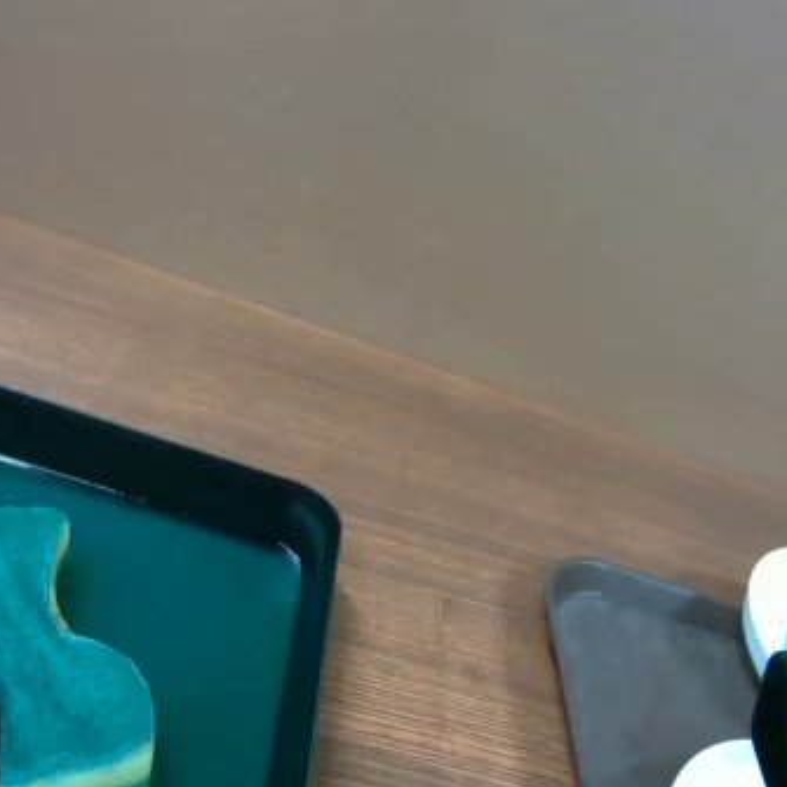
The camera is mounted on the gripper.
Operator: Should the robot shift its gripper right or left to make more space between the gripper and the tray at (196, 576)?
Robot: Right
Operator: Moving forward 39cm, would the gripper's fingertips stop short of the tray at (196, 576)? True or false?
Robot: False
